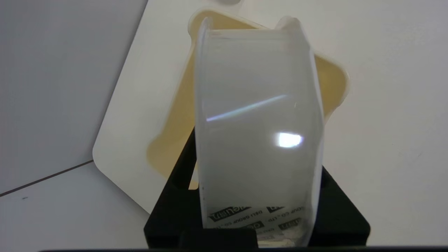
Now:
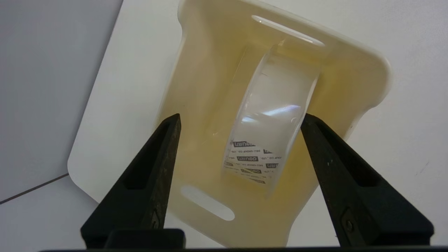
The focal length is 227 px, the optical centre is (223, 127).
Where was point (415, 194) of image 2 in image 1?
[411, 182]
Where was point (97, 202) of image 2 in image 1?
[117, 187]
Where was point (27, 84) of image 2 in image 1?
[64, 77]
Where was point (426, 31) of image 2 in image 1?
[421, 30]
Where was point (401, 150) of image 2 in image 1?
[398, 141]
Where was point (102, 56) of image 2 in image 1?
[126, 54]
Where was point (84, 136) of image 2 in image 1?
[108, 126]
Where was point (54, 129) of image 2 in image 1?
[82, 119]
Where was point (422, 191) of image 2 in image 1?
[418, 180]
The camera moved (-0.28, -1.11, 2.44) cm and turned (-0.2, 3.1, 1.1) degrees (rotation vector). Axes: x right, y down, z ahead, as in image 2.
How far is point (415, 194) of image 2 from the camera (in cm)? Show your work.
Match in image 1: (411, 182)
Lens distortion: small
With the camera's turn undone = (411, 182) rotated by (0.2, -3.1, -1.1) degrees = (392, 176)
Shift in x = 392 - 415 = -23 px
Pixels from centre = 392 - 223 = 169 px
Depth = (focal length * move right - pixels from centre * move ahead) / shift = (227 * (-0.28) - 169 * 2.44) / (-23) = (-63.56 - 412.36) / (-23) = -475.92 / (-23) = 20.7 cm
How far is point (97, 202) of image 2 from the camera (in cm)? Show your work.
Match in image 1: (117, 187)
Lens distortion: small
With the camera's turn undone = (117, 187) rotated by (0.2, -3.1, -1.1) degrees = (103, 190)
Shift in y = 190 - 202 = -12 px
Pixels from centre = 190 - 127 = 63 px
Depth = (focal length * move down - pixels from centre * move ahead) / shift = (227 * (-1.11) - 63 * 2.44) / (-12) = (-251.97 - 153.72) / (-12) = -405.69 / (-12) = 33.8 cm
